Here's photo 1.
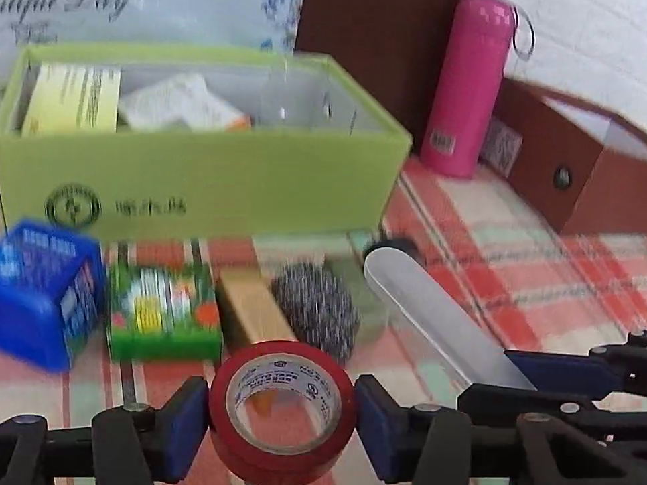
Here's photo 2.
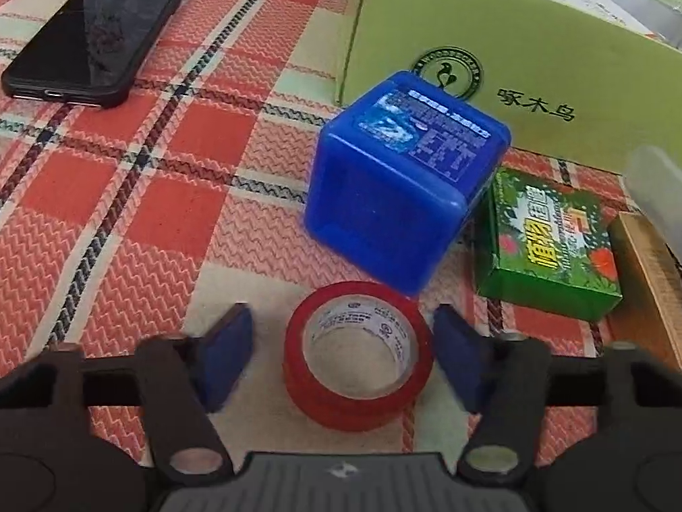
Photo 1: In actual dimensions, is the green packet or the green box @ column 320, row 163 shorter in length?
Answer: green packet
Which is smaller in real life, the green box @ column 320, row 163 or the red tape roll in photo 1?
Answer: red tape roll
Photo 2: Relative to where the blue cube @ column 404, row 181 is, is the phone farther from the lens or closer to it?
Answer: farther
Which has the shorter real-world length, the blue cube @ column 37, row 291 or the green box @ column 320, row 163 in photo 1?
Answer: blue cube
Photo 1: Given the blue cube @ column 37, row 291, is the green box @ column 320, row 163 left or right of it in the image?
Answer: right
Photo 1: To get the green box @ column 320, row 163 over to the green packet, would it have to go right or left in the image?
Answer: left
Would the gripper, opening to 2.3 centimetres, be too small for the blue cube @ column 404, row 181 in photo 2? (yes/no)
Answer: Yes.
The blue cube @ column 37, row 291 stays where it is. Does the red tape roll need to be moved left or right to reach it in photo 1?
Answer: left
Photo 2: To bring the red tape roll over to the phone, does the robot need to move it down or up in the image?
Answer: up
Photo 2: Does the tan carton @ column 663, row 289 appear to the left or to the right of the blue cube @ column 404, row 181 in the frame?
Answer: right
